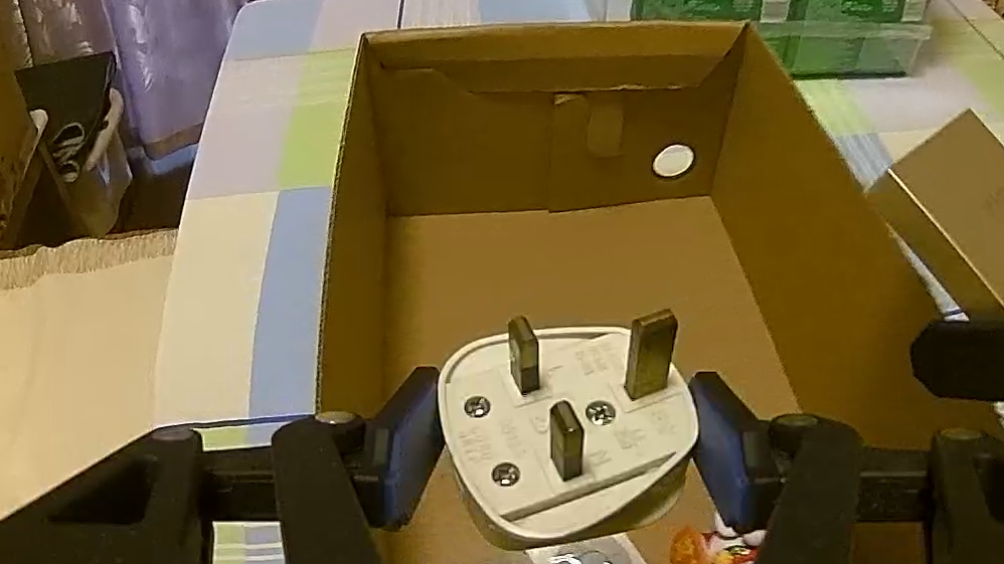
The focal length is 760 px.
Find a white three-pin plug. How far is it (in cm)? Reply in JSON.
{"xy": [573, 437], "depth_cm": 12.4}
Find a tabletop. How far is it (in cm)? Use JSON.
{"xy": [255, 168], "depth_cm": 48.0}
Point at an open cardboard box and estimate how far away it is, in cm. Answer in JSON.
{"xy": [799, 188], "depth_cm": 35.5}
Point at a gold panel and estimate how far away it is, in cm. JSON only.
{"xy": [980, 218], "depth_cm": 17.8}
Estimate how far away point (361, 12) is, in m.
0.64
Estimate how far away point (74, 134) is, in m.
1.20
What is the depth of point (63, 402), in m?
0.61
